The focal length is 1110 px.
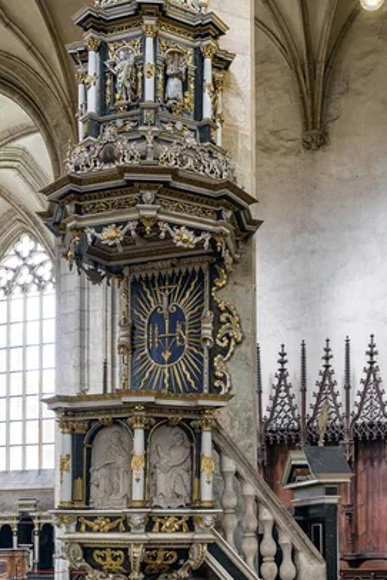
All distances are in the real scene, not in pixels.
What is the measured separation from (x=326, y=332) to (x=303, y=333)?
405mm

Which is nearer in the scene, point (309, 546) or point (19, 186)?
point (309, 546)

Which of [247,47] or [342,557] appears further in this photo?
[342,557]

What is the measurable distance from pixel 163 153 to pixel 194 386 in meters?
2.11

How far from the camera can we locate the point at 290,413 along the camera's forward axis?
16996 mm

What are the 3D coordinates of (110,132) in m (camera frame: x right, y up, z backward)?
(-0.71, 1.36, -9.51)

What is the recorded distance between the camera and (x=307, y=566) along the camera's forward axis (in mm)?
8885

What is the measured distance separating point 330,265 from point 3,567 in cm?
813

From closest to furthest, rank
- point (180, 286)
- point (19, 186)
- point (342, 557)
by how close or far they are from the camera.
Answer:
point (180, 286), point (342, 557), point (19, 186)

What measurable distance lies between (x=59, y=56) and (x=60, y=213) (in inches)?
353

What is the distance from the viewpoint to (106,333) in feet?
50.6

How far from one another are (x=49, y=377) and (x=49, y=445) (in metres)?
1.64

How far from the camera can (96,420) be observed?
856 cm

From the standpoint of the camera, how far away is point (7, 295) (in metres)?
28.6

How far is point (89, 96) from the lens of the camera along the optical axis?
9970mm

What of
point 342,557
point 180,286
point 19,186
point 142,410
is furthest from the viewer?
point 19,186

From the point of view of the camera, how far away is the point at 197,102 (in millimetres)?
9938

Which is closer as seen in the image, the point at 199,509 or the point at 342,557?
the point at 199,509

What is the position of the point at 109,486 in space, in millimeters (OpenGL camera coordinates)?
(-648, -1508, -8529)

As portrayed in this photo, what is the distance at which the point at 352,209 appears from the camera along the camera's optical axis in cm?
1769

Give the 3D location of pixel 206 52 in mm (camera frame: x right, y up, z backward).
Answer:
(116, 2148, -9987)

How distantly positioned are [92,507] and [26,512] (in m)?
16.1

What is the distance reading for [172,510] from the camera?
8.31m
